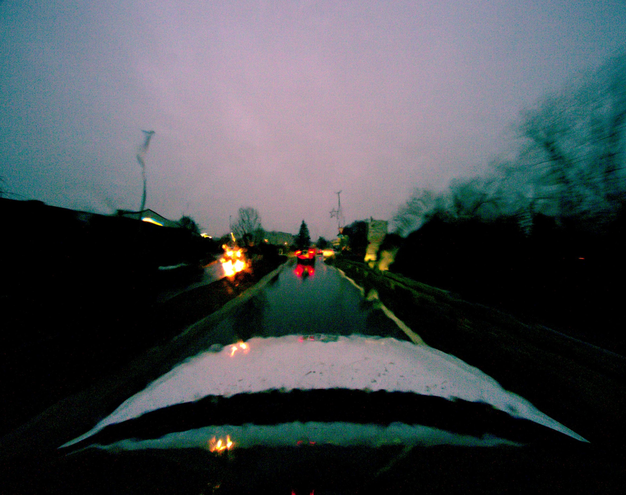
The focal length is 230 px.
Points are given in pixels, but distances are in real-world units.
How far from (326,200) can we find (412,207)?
14230mm

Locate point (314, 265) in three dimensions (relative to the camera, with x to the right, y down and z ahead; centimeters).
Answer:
(-31, 201, 2425)

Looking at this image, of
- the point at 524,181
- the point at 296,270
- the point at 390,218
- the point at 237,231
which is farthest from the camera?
the point at 296,270

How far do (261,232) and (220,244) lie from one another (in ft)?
144

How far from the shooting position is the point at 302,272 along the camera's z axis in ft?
80.3

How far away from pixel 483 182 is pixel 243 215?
10075mm

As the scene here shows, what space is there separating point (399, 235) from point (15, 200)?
51.5 ft

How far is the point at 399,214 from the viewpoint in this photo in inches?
635

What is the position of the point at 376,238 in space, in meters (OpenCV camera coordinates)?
(3.23, -0.41, 12.85)

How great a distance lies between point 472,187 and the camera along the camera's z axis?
8084 mm

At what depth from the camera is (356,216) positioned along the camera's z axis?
90.0ft

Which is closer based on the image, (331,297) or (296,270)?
(296,270)

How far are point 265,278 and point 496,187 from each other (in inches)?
369

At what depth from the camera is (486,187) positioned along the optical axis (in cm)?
801

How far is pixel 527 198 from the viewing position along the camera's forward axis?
8.33 meters

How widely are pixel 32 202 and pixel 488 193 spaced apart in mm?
17501

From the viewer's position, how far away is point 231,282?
368 inches

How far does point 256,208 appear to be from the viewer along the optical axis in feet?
39.4

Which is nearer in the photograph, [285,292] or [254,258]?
[285,292]

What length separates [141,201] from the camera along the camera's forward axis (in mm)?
13273

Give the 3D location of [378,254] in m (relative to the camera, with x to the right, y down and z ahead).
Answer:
(3.34, 0.43, 12.86)

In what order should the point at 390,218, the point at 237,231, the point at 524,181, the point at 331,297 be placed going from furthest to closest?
the point at 331,297
the point at 390,218
the point at 237,231
the point at 524,181

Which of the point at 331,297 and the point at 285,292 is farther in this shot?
the point at 331,297
